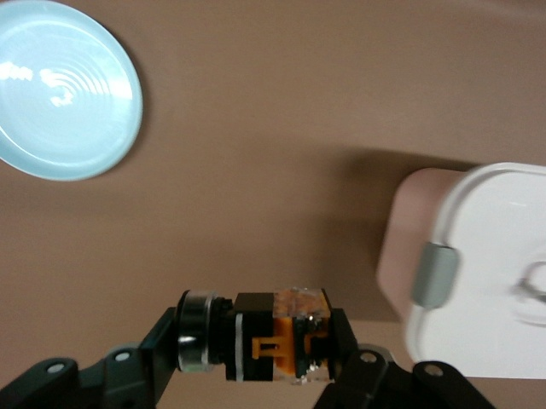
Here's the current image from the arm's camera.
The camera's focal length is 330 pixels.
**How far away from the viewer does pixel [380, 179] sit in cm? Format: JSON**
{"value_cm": 45.1}

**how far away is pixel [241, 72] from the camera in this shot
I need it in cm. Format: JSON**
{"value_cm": 39.4}

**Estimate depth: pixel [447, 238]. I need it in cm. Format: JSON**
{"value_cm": 30.8}

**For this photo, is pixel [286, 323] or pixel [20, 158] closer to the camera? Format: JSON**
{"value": "pixel [286, 323]"}

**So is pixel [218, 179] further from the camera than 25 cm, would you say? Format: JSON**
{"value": true}

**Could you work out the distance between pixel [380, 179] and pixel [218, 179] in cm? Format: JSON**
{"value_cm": 21.7}

